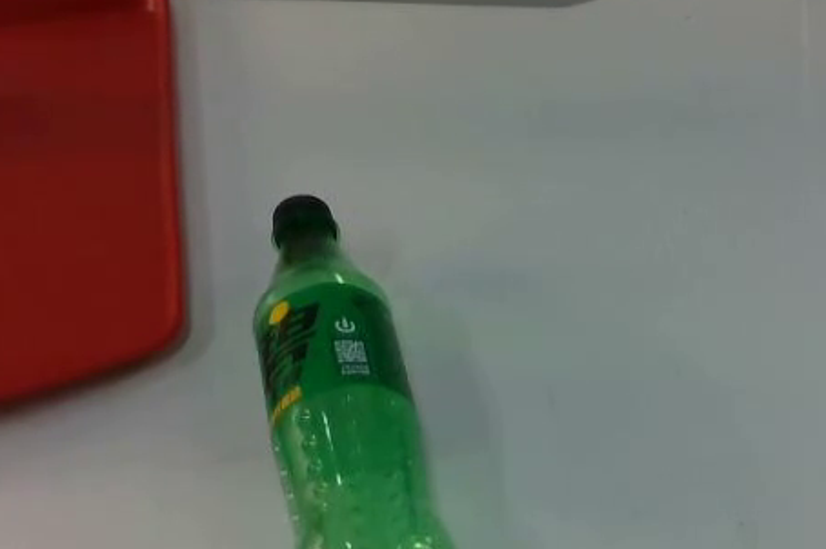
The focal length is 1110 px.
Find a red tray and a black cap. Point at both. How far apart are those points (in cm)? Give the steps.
Red tray: pixel (71, 244), depth ≈ 58.2 cm
Black cap: pixel (301, 215), depth ≈ 53.2 cm
Difference across the image ≈ 13.0 cm
Depth difference = 58.2 − 53.2 = 5.0 cm
Distance = √(difference across the image² + depth difference²) = √(13.0² + 5.0²) = 13.9 cm
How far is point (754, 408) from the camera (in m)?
0.504
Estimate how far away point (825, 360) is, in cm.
52.1
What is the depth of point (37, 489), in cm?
48.7
